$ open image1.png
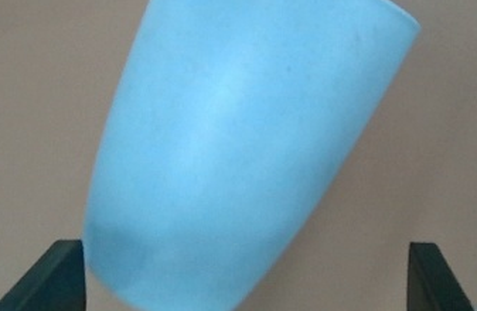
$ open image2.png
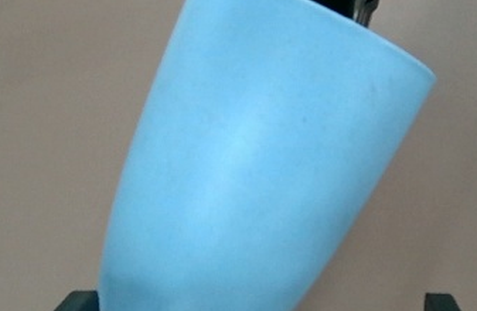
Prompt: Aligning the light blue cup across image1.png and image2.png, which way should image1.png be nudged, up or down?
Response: down

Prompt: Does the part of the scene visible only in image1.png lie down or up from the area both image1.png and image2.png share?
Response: down

